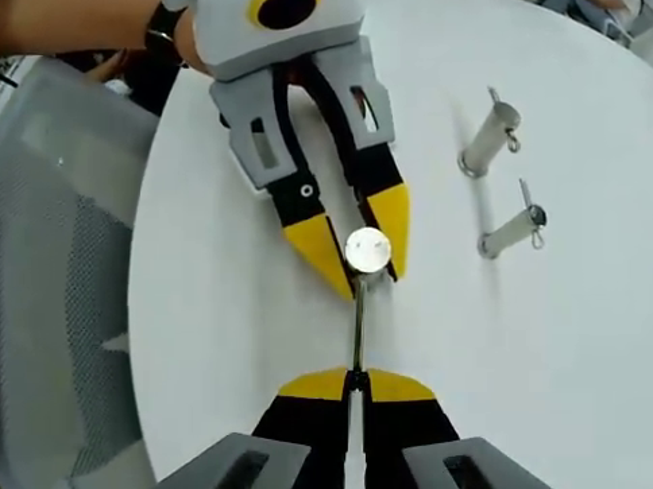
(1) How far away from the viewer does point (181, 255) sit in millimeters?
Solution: 196 millimeters
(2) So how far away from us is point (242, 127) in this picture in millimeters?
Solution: 126 millimeters
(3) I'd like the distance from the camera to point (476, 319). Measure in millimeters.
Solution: 164 millimeters
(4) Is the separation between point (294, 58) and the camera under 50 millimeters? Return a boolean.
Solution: False
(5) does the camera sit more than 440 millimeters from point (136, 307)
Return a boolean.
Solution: False
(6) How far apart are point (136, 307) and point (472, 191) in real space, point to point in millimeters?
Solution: 275 millimeters
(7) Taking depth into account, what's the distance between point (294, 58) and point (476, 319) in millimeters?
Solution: 189 millimeters
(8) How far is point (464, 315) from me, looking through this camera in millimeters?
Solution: 166 millimeters
